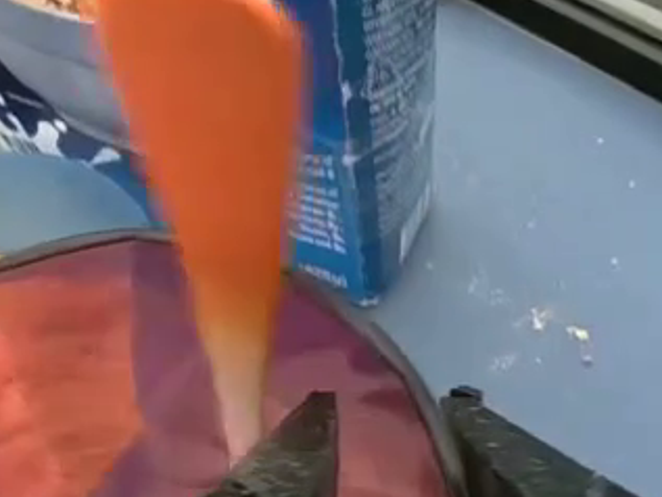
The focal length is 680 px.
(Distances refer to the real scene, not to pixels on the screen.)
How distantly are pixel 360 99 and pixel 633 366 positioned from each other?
14.0 cm

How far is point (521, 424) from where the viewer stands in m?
0.23

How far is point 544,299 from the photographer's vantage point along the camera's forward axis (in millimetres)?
265

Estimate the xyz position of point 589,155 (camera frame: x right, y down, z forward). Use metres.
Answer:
(0.115, -0.041, 0.307)

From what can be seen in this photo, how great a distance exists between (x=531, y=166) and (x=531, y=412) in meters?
0.12

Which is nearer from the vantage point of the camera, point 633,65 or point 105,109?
point 105,109

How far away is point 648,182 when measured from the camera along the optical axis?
0.960 ft

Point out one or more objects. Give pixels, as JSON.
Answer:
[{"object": "orange spoon handle", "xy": [211, 153]}]

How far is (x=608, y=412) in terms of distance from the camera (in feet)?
0.77

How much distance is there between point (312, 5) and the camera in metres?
0.17

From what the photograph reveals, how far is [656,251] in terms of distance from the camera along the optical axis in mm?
271

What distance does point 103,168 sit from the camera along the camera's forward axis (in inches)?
10.92

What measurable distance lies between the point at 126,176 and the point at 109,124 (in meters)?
0.03

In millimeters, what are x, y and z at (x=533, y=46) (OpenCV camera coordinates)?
(102, -102, 353)

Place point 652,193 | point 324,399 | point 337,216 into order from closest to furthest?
point 324,399, point 337,216, point 652,193

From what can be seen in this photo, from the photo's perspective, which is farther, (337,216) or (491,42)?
(491,42)

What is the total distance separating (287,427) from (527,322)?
0.19 m

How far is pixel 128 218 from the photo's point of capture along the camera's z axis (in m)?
0.25
